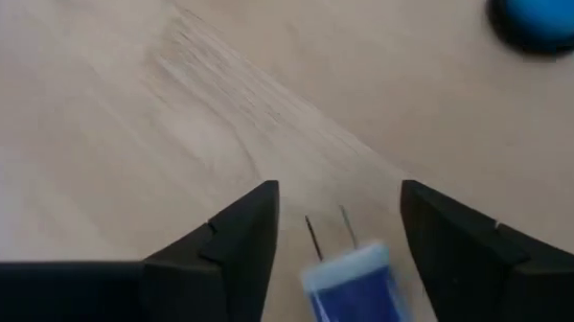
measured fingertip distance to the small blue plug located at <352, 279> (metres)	0.03
